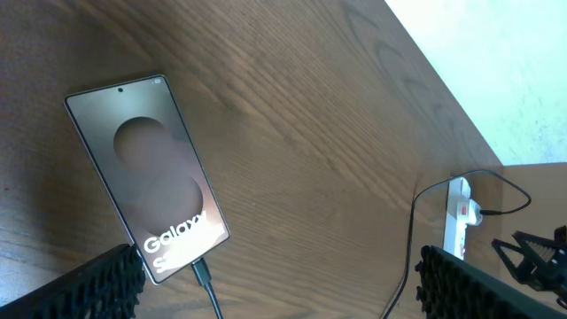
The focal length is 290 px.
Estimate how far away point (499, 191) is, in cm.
95.5
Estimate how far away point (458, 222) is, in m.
0.619
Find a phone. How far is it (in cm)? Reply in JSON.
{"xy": [125, 114], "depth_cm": 22.7}
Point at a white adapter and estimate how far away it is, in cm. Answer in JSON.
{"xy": [463, 208], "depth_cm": 61.4}
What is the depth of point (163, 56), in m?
0.258
